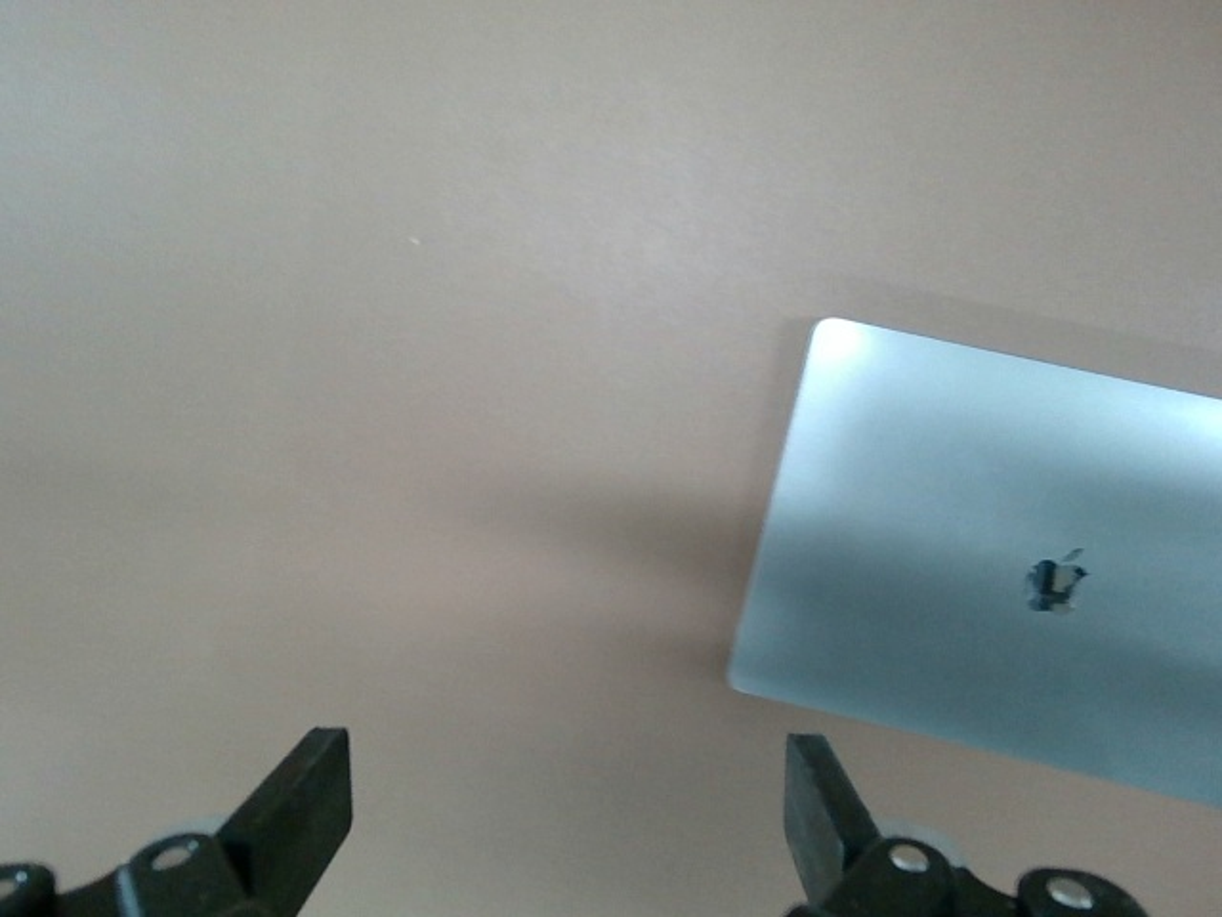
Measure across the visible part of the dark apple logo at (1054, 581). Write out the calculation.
Physical size ~ 2.6 cm
Opposite edges: (1028, 581), (1079, 581)
Size in pixels = 1079 - 1028 = 51 px
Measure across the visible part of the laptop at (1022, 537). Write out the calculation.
Physical size ~ 20.7 cm
Opposite edges: (973, 743), (1063, 368)
Size in pixels = sqrt((1063 - 973)**2 + (743 - 368)**2) = 386 px
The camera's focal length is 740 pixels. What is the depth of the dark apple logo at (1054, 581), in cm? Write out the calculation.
Depth = focal length * physical size / size in pixels = 740 * 2.6 / 51 = 37.7 cm
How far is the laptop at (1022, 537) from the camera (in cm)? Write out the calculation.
Depth = focal length * physical size / size in pixels = 740 * 20.7 / 386 = 39.7 cm
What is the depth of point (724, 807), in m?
0.43
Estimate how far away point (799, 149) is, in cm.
37.5
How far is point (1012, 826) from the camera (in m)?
0.41
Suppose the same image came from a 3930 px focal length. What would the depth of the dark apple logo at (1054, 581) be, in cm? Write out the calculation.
Depth = focal length * physical size / size in pixels = 3930 * 2.6 / 51 = 200.4 cm
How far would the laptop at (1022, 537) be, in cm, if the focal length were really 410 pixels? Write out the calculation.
Depth = focal length * physical size / size in pixels = 410 * 20.7 / 386 = 22.0 cm
